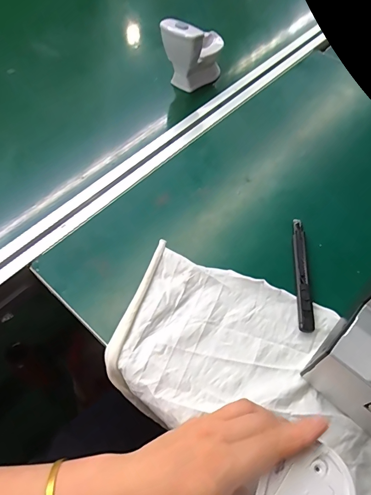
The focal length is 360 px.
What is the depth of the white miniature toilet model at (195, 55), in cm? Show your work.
Edge pixels: (189, 23), (189, 92)
Real span across the line of sight ~ 10.9 cm
Apparent span = 92 - 23 = 69 px
Depth = focal length * real span / apparent span = 360 * 10.9 / 69 = 56.9 cm
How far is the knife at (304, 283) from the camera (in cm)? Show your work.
Edge pixels: (297, 219), (307, 333)
Real span across the line of sight ~ 12.7 cm
Apparent span = sqrt((307 - 297)**2 + (333 - 219)**2) = 114 px
Depth = focal length * real span / apparent span = 360 * 12.7 / 114 = 40.1 cm
